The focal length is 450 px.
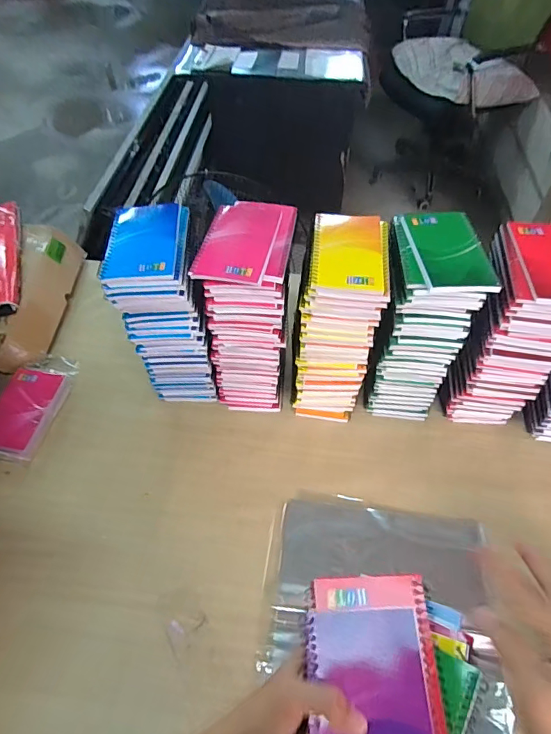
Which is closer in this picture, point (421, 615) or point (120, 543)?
point (421, 615)

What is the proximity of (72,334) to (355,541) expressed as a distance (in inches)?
23.11

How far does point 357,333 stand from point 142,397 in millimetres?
368

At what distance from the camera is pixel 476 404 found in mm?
668

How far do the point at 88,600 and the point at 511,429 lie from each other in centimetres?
63.8

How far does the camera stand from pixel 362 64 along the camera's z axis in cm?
202.7

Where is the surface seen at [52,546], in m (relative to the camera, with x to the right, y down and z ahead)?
(-0.293, 0.237, 0.598)

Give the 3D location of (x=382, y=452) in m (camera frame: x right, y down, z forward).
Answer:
(0.163, 0.131, 0.694)

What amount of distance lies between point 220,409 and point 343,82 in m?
1.86

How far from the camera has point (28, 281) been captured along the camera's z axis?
0.80m

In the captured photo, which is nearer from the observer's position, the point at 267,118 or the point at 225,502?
the point at 225,502

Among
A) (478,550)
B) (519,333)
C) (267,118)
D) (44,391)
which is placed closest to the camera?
(519,333)

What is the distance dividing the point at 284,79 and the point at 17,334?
71.09 inches

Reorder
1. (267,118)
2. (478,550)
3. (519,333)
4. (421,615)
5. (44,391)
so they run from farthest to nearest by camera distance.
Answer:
(267,118) > (44,391) > (478,550) > (519,333) > (421,615)

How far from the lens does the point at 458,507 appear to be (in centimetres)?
64.1

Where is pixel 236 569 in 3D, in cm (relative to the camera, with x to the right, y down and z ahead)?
(-4.9, 25.8, 57.8)

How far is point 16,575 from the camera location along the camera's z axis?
0.57 metres

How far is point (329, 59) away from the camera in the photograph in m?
2.05

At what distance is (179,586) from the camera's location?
0.57 metres

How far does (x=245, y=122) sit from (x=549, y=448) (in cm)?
198.8

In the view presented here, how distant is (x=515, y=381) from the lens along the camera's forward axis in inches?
23.88

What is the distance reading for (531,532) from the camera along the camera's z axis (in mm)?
617
